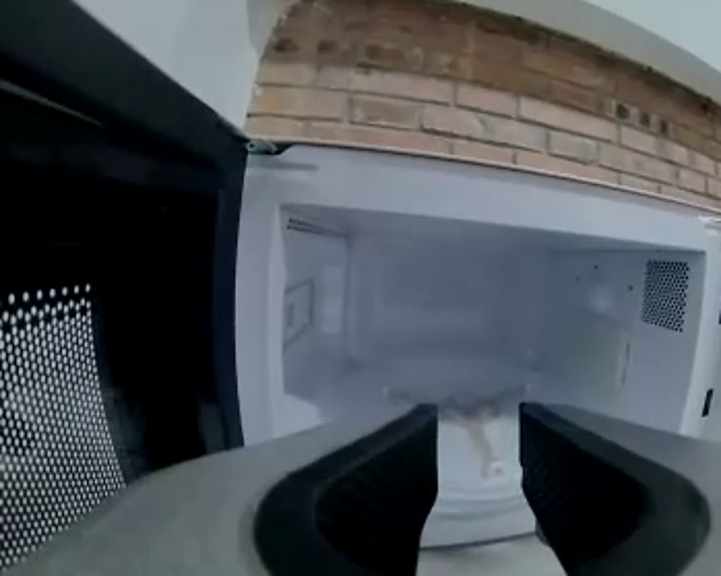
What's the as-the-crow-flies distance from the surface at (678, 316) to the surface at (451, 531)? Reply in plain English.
Best guess: 23.1 cm.
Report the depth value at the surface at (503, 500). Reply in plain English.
The camera is 17.4 cm from the surface at (503, 500).
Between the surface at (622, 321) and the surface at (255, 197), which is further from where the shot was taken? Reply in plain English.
The surface at (622, 321) is further.
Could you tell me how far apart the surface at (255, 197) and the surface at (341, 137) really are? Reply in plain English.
That's roughly 40.2 cm.
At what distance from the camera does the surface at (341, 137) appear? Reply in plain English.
50.0 cm, roughly.
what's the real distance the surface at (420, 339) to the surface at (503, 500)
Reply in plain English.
Just about 27.6 cm.
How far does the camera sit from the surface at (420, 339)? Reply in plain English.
Depth: 44.1 cm.
